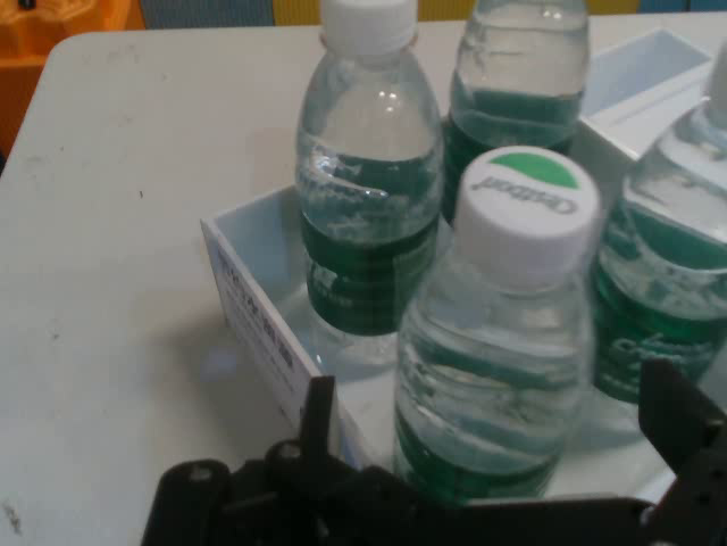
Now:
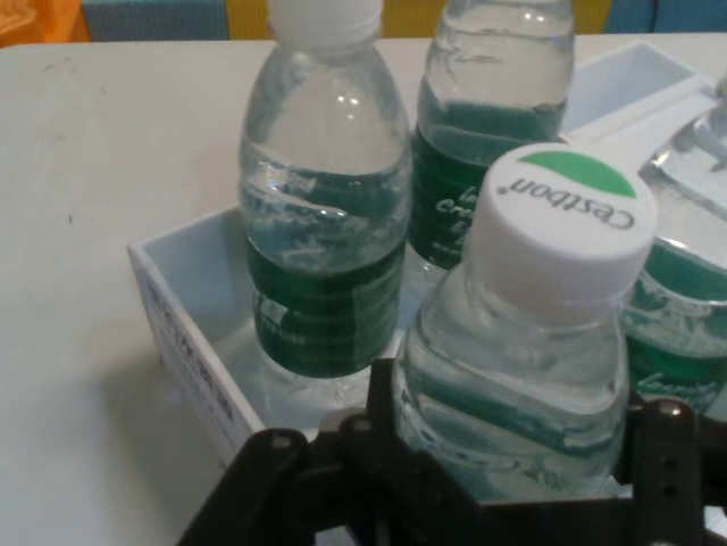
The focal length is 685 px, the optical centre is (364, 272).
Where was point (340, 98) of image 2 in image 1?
[381, 95]
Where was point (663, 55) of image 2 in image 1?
[684, 36]
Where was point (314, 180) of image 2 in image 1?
[359, 165]
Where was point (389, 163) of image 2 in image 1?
[423, 150]
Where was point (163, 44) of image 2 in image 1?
[216, 31]
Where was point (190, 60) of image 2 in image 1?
[241, 46]
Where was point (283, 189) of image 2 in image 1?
[333, 173]
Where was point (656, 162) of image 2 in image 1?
[659, 147]
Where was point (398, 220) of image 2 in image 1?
[432, 197]
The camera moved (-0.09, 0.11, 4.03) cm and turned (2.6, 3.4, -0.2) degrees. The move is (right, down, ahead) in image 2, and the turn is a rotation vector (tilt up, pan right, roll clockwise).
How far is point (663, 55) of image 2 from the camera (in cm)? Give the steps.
Same point in image 1: (684, 36)
Lens distortion: small
Without the rotation = (684, 36) rotated by (-2.6, -3.4, 0.2) degrees = (632, 77)
Parallax in x = 632 - 663 = -31 px
Pixels from centre = 632 - 364 = 268 px
Depth = (focal length * move right - pixels from centre * move ahead) / parallax = (685 * (-0.09) - 268 * 4.03) / (-31) = (-61.65 - 1080.04) / (-31) = -1141.69 / (-31) = 36.8 cm
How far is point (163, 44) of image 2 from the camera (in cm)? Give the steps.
Same point in image 1: (216, 31)
Lens distortion: small
Without the rotation = (216, 31) rotated by (-2.6, -3.4, 0.2) degrees = (176, 62)
Parallax in y = 62 - 44 = 18 px
Pixels from centre = 62 - 272 = -210 px
Depth = (focal length * move down - pixels from centre * move ahead) / parallax = (685 * 0.11 - (-210) * 4.03) / 18 = (75.35 - (-846.3)) / 18 = 921.65 / 18 = 51.2 cm
